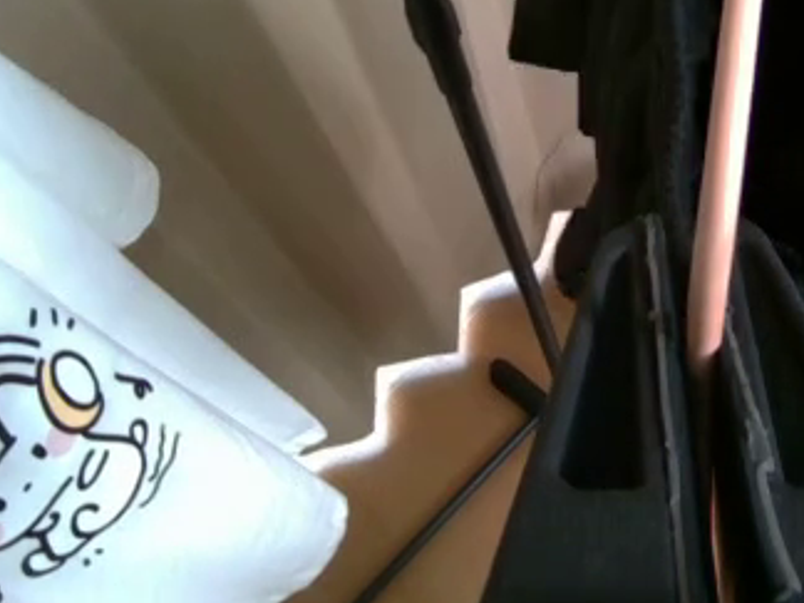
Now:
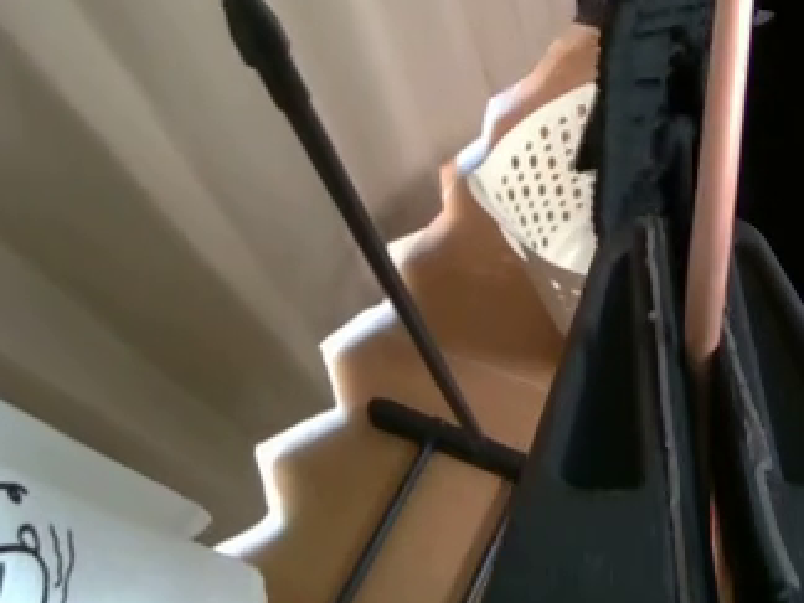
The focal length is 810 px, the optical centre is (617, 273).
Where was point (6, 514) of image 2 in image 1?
[125, 407]
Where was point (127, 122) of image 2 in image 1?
[331, 63]
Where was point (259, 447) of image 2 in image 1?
[388, 377]
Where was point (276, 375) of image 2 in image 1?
[417, 317]
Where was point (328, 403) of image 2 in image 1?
[460, 353]
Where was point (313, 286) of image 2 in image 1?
[472, 242]
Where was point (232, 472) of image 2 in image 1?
[357, 394]
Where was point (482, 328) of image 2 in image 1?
hidden
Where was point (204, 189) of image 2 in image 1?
[390, 134]
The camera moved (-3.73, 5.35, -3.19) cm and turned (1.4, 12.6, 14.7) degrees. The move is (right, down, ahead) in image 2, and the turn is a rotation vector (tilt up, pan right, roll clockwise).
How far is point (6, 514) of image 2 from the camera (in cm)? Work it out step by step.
Match in image 1: (125, 407)
Lens distortion: too large to triangulate
Depth ~ 50.5 cm
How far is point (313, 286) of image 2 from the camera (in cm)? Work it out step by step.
Match in image 1: (472, 242)
Lens distortion: small
With the camera's turn undone = (472, 242) rotated by (-1.4, -12.6, -14.7) degrees = (279, 324)
Parallax in y = 324 - 286 = 38 px
Pixels from centre = 324 - 273 = 51 px
Depth = (focal length * move down - pixels from centre * move ahead) / parallax = (810 * 5.35 - 51 * (-3.19)) / 38 = (4333.5 - (-162.69)) / 38 = 4496.19 / 38 = 118.3 cm
